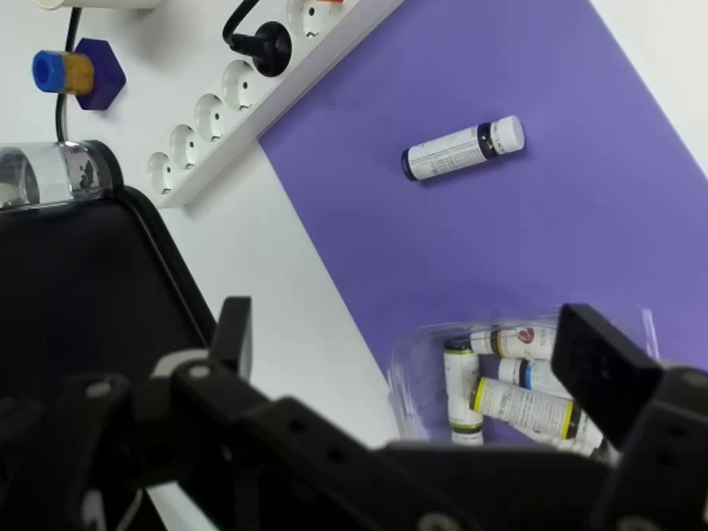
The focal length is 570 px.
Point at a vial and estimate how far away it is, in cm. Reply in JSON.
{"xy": [461, 150], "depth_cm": 37.1}
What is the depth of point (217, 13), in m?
0.503
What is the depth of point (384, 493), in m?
0.075
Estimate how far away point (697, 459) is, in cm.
8.5
